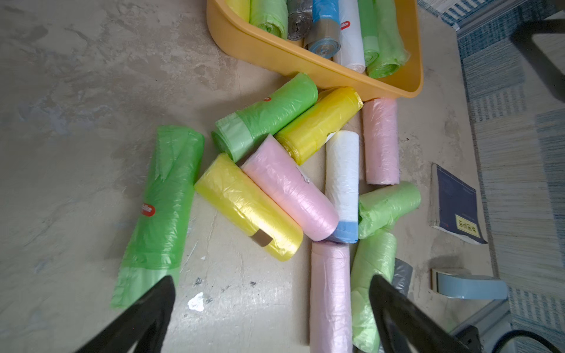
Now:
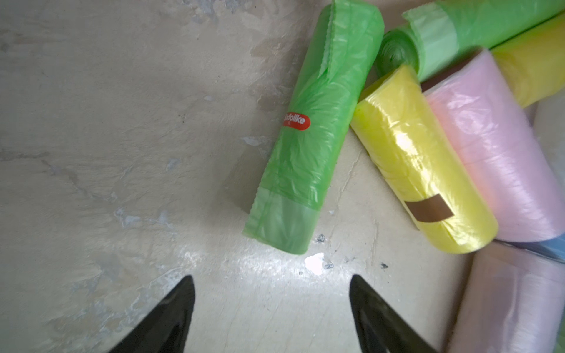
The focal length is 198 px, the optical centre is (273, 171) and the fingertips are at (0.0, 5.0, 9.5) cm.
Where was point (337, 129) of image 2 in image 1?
[181, 206]
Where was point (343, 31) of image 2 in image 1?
[167, 147]
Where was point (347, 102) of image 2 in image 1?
[183, 188]
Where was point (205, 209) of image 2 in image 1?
[82, 295]
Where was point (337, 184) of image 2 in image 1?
[203, 236]
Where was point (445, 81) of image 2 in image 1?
[249, 158]
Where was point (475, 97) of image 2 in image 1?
[267, 165]
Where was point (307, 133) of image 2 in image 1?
[154, 218]
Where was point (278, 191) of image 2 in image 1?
[137, 265]
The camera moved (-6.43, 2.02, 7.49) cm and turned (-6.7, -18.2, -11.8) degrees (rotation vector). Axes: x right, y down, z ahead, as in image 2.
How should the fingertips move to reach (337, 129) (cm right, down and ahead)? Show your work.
In image 1: (181, 206)
Lens distortion: small
Corrected for the turn = (181, 206) rotated by (6.7, 18.2, 11.8) degrees = (247, 169)
Shift in x = 247 − 337 = -90 px
Pixels from centre = 247 − 273 = -26 px
Depth = (focal length × move right − pixels from centre × move ahead) / shift = (198 × (-6.43) − (-26) × 7.49) / (-90) = (-1273.14 − (-194.74)) / (-90) = -1078.4 / (-90) = 12.0 cm
Right of the camera = (x − centre x) × depth / focal length = (337 − 273) × 12.0 / 198 = 3.9 cm
Down from the camera = (y − centre y) × depth / focal length = (129 − 171) × 12.0 / 198 = -2.5 cm
Offset = (right, down, depth) − fingertips = (3.9, -2.5, 12.0) − (0.0, 5.0, 9.5) = (3.9, -7.5, 2.5) cm
Between the fingers? no
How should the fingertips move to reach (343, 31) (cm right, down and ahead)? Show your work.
In image 1: (167, 147)
Lens distortion: small
Corrected for the turn = (167, 147) rotated by (6.7, 18.2, 11.8) degrees = (245, 113)
Shift in x = 245 − 343 = -98 px
Pixels from centre = 245 − 273 = -28 px
Depth = (focal length × move right − pixels from centre × move ahead) / shift = (198 × (-6.43) − (-28) × 7.49) / (-98) = (-1273.14 − (-209.72)) / (-98) = -1063.42 / (-98) = 10.9 cm
Right of the camera ≈ 3.9 cm
Down from the camera ≈ -7.3 cm
Offset = (right, down, depth) − fingertips = (3.9, -7.3, 10.9) − (0.0, 5.0, 9.5) = (3.9, -12.3, 1.4) cm
Between the fingers? no
